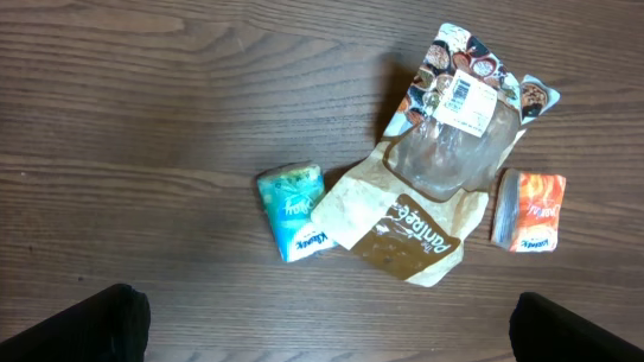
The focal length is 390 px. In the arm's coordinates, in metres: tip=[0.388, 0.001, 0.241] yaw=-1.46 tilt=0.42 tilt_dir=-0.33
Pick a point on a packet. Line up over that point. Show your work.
Packet: pixel (292, 186)
Where the gripper would land: (274, 194)
Error right in the picture ≈ 0.014 m
Error up in the picture ≈ 0.007 m
Picture right, in the arm's axes = (cos(yaw), sin(yaw)) = (cos(-1.46), sin(-1.46)) = (0.111, -0.994)
Picture up, in the arm's axes = (-sin(yaw), cos(yaw)) = (0.994, 0.111)
Move = error right × picture right + error up × picture up = 0.014 × (0.111, -0.994) + 0.007 × (0.994, 0.111) = (0.009, -0.013) m
Goal = tip + move = (0.388, 0.001) + (0.009, -0.013) = (0.397, -0.012) m
Length of the move = √(0.009² + (-0.013)²) = 0.016 m
Lined up before the move (within 0.02 m)? 0.016 < 0.02, so yes
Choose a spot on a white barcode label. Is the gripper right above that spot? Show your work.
White barcode label: pixel (469, 99)
Where the gripper would land: (274, 194)
Error right in the picture ≈ 0.144 m
Error up in the picture ≈ 0.076 m
Picture right, in the arm's axes = (cos(yaw), sin(yaw)) = (cos(-1.46), sin(-1.46)) = (0.111, -0.994)
Picture up, in the arm's axes = (-sin(yaw), cos(yaw)) = (0.994, 0.111)
Move = error right × picture right + error up × picture up = 0.144 × (0.111, -0.994) + 0.076 × (0.994, 0.111) = (0.092, -0.135) m
Goal = tip + move = (0.388, 0.001) + (0.092, -0.135) = (0.480, -0.134) m
Length of the move = √(0.092² + (-0.135)²) = 0.163 m
Lined up (within 0.02 m)? 0.163 ≥ 0.02, so no
